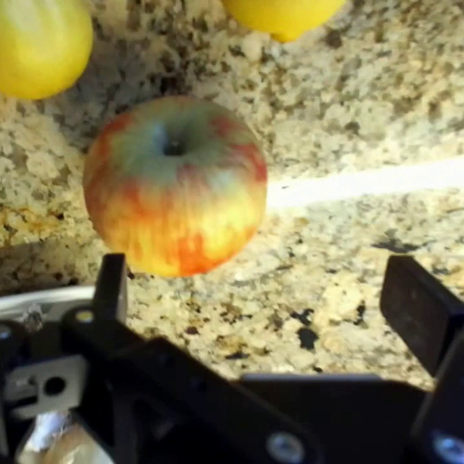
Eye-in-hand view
Operator: The apple — how wide is it in reality?
(A) 0.138 meters
(B) 0.074 meters
Robot: B
Operator: Give me the depth of the apple.
(A) 0.307 meters
(B) 0.521 meters
(C) 0.107 meters
(D) 0.181 meters
Robot: D
Operator: The lemon at <20, 40> to the apple at <175, 163>, how far?
(A) 0.073 meters
(B) 0.156 meters
Robot: A
